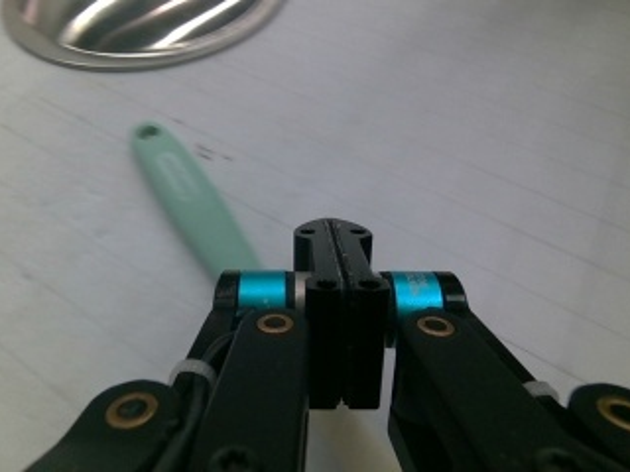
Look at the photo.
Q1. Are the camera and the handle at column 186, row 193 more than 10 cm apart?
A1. yes

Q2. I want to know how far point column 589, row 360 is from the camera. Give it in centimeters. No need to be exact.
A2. Point column 589, row 360 appears at a camera distance of 12 cm.

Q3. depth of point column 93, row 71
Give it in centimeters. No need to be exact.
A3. From where the picture was taken, point column 93, row 71 is about 18 cm away.

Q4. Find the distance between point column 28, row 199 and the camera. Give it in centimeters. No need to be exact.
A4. The scene depth at point column 28, row 199 is 14 cm.

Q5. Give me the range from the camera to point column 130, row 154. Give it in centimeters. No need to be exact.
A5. In this image, the depth of point column 130, row 154 is roughly 16 cm.

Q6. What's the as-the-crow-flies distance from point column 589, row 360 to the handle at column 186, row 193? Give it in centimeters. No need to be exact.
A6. Measured point to point, point column 589, row 360 and the handle at column 186, row 193 are 13 cm apart.

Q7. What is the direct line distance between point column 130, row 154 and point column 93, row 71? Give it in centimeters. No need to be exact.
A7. Point column 130, row 154 and point column 93, row 71 sit about 6 cm from each other.

